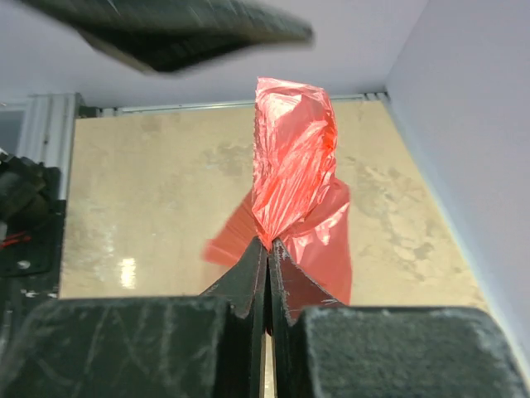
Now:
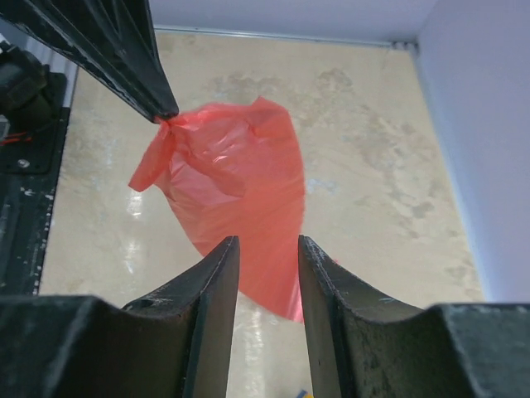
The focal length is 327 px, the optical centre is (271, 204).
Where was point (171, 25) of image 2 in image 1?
[156, 105]
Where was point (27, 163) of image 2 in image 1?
[28, 264]
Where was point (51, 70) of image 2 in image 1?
[46, 165]
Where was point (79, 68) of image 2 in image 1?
[71, 158]
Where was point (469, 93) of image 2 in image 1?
[444, 134]
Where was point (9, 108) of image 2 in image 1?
[9, 214]
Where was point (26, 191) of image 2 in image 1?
[28, 293]
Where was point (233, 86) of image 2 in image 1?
[223, 156]
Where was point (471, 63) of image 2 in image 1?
[441, 107]
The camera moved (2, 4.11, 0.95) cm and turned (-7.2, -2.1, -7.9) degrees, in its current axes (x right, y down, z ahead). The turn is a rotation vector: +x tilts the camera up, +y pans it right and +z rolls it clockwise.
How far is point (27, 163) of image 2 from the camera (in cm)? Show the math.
Same point in image 1: (28, 264)
Lens distortion: small
Without the rotation = (28, 264) rotated by (7.2, 2.1, 7.9) degrees = (45, 190)
Parallax in y = 190 − 163 = 27 px
Pixels from centre = 190 − 204 = -14 px
Depth = (focal length × move down − pixels from centre × move ahead) ÷ parallax = (327 × 4.11 − (-14) × 0.95) ÷ 27 = (1343.97 − (-13.3)) ÷ 27 = 1357.27 ÷ 27 = 50.3 cm
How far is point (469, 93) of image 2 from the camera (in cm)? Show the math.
Same point in image 1: (444, 134)
Lens distortion: small
Without the rotation = (444, 134) rotated by (7.2, 2.1, 7.9) degrees = (477, 115)
Parallax in y = 115 − 93 = 22 px
Pixels from centre = 115 − 204 = -89 px
Depth = (focal length × move down − pixels from centre × move ahead) ÷ parallax = (327 × 4.11 − (-89) × 0.95) ÷ 22 = (1343.97 − (-84.55)) ÷ 22 = 1428.52 ÷ 22 = 64.9 cm
